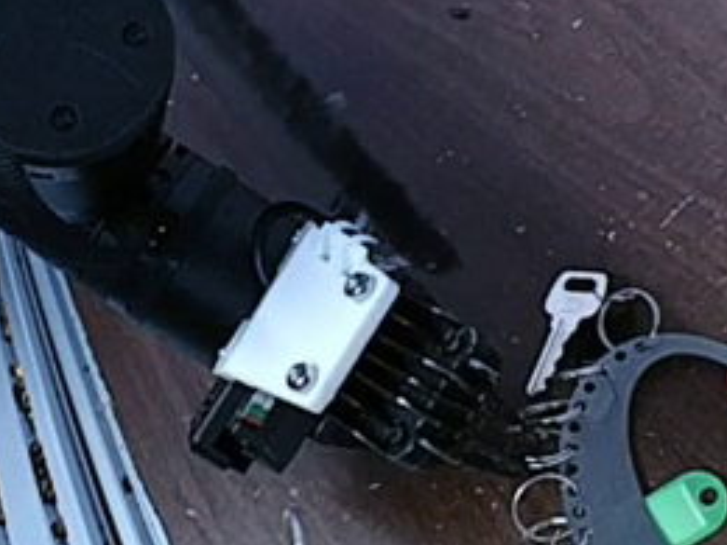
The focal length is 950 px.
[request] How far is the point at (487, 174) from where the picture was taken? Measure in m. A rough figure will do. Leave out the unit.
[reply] 0.42
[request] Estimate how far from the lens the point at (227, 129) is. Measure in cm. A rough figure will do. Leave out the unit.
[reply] 51
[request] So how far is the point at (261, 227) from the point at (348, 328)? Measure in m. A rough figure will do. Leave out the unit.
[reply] 0.08
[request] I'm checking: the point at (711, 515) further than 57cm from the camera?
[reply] No.
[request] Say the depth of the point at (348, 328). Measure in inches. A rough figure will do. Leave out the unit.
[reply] 9
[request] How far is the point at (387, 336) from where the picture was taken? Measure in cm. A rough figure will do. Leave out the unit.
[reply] 22
